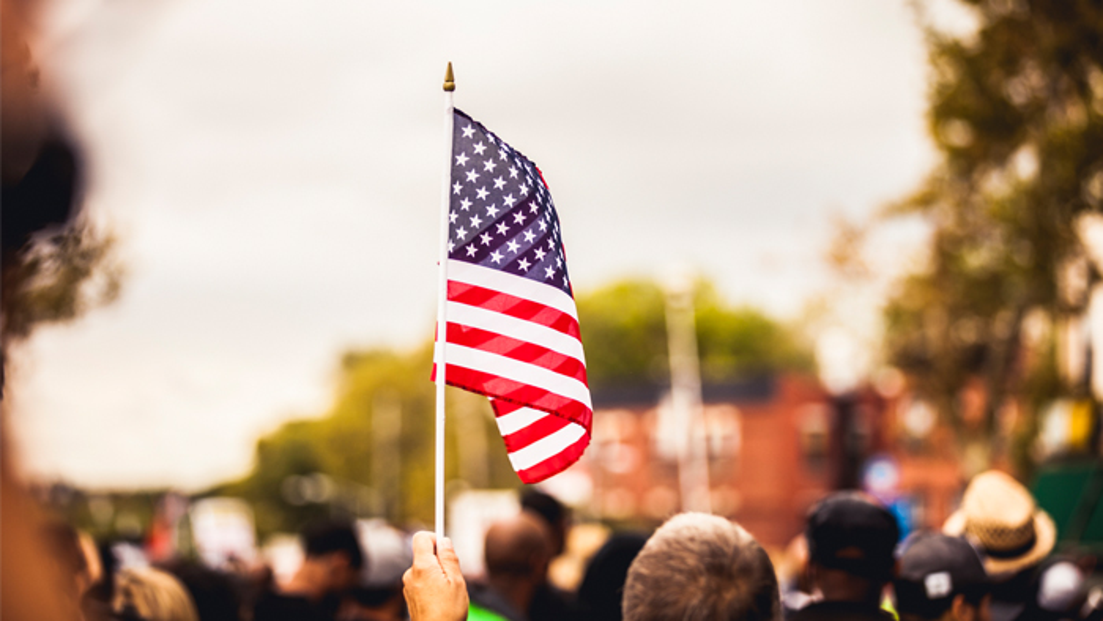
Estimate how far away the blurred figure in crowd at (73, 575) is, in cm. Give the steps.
Edge pixels: (61, 522), (96, 617)
Real size ≈ 10.7 cm
Size in pixels = sqrt((96 - 61)^2 + (617 - 522)^2) = 101 px
Focal length ≈ 1060 px
Depth = focal length * real size / size in pixels = 1060 * 10.7 / 101 = 112.3 cm
